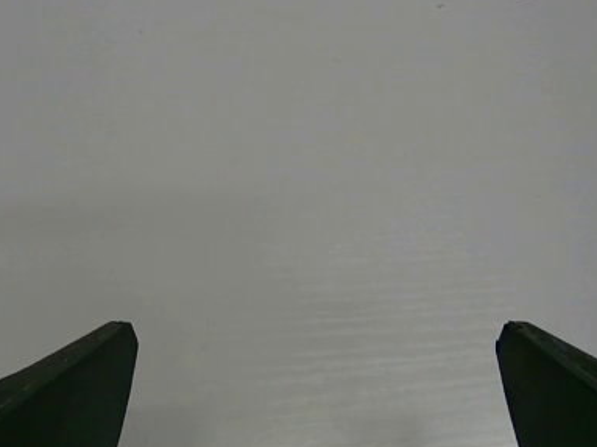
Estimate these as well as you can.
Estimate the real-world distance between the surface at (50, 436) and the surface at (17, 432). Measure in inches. Around 0.5 inches.
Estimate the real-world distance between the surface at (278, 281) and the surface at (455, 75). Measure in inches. Around 5.3 inches.
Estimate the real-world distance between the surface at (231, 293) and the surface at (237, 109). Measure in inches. Around 3.5 inches.
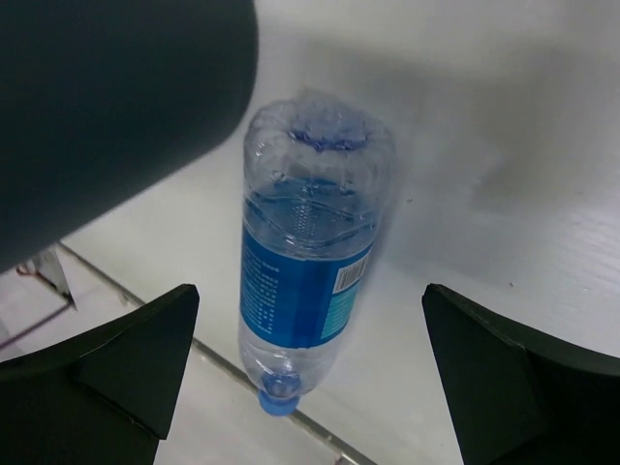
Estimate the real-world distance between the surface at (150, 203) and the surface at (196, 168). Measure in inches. Around 3.1 inches.
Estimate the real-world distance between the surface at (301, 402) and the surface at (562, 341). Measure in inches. Around 11.6 inches.
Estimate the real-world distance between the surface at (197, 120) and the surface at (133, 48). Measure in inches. Around 1.8 inches.
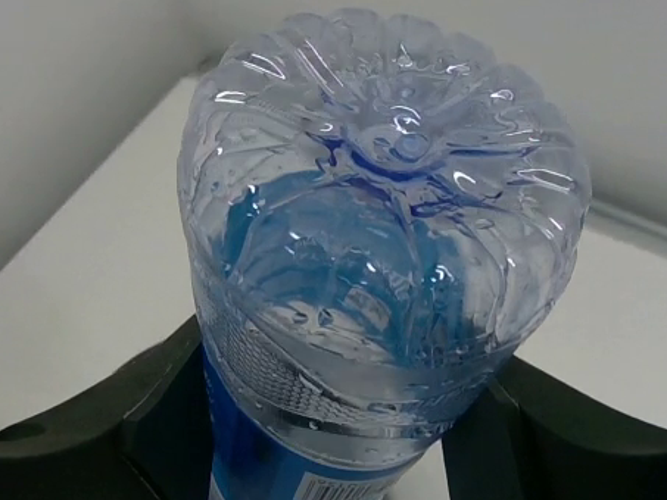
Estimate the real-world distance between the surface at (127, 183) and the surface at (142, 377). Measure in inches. Around 30.5 inches.
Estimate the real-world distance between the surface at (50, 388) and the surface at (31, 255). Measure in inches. Around 8.3 inches.
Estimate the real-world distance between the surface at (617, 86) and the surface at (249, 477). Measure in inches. Around 20.5 inches.
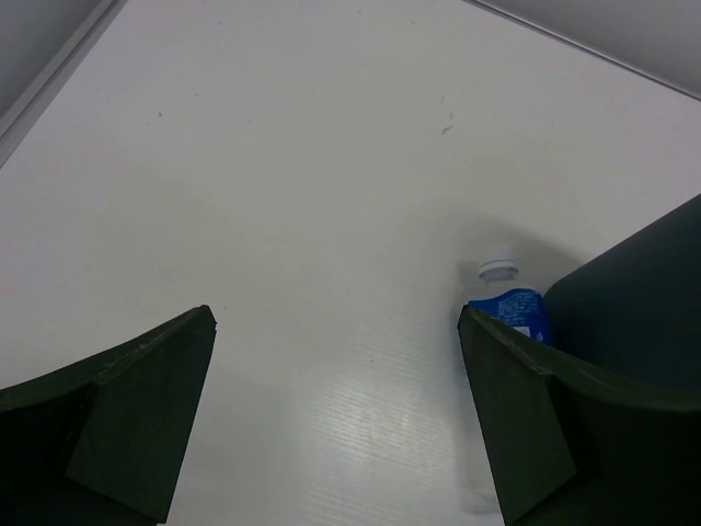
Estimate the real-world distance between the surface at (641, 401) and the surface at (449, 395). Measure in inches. Around 11.7 inches.
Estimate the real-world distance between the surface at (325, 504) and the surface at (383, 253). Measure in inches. Around 8.0 inches.
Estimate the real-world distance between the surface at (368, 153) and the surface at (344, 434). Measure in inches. Around 10.1 inches.
